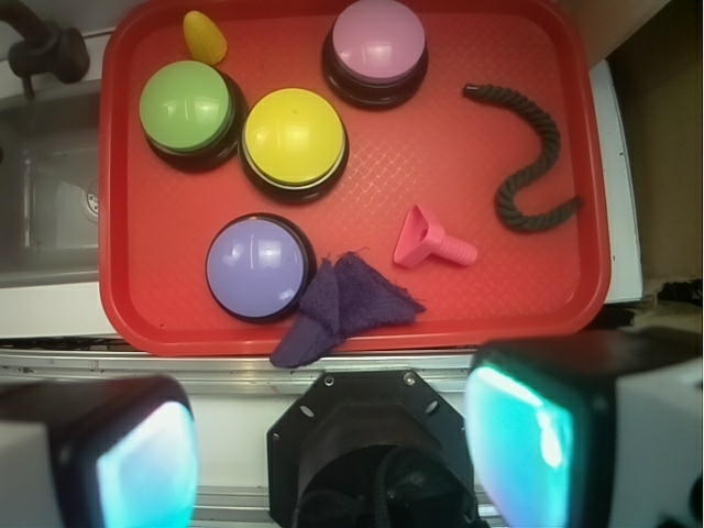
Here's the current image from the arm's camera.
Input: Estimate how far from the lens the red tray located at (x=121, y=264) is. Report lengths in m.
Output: About 0.284 m
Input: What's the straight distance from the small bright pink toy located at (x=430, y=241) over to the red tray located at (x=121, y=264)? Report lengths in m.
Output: About 0.240 m
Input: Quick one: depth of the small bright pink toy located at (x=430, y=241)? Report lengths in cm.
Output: About 25.5 cm
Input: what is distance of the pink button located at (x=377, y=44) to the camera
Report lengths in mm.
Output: About 272 mm
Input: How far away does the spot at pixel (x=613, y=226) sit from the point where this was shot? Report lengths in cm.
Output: About 29.9 cm
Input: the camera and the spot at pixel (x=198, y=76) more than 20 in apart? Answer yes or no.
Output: No
